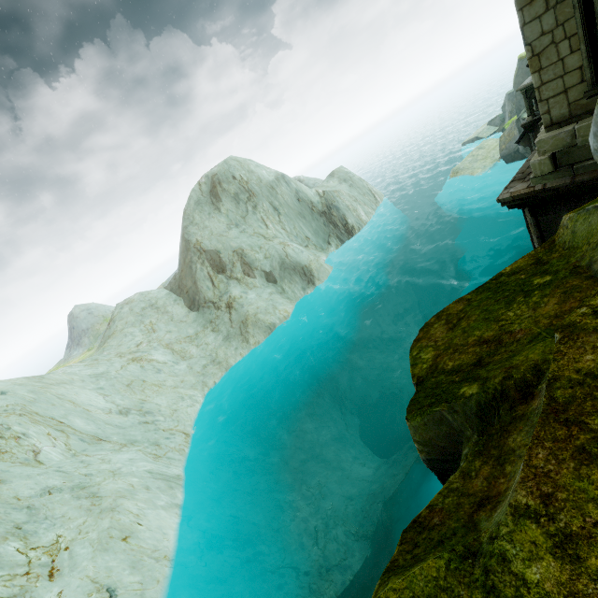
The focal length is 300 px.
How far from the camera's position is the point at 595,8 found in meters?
5.65

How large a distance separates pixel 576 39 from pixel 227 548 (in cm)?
1891

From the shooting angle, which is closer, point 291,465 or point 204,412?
point 291,465

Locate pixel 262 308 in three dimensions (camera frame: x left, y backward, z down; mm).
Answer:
(2957, -23953, 786)

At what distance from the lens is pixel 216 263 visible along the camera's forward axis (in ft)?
88.3

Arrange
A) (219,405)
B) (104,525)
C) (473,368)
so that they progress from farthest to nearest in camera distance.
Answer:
(219,405) → (104,525) → (473,368)

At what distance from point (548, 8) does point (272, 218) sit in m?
25.1

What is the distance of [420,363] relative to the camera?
5887mm

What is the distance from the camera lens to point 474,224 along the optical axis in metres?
28.1

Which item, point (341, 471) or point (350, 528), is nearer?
point (350, 528)

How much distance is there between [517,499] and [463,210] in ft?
108

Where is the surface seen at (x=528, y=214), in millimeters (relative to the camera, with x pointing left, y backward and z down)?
(-6455, -8414, -2380)

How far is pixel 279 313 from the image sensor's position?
78.2 ft

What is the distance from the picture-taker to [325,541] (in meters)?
13.4

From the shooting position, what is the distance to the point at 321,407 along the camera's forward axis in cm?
2102

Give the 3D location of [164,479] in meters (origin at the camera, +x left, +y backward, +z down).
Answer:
(6.20, -13.84, 8.37)

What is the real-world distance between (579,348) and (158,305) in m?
28.9

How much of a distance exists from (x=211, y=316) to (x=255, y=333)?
4.84 meters

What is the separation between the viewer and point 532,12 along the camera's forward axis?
6164mm

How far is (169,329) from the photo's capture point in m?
25.3

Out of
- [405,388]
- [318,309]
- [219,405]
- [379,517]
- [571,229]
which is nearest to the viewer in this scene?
[571,229]

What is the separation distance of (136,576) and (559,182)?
57.1 feet

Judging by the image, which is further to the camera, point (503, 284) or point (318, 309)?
point (318, 309)
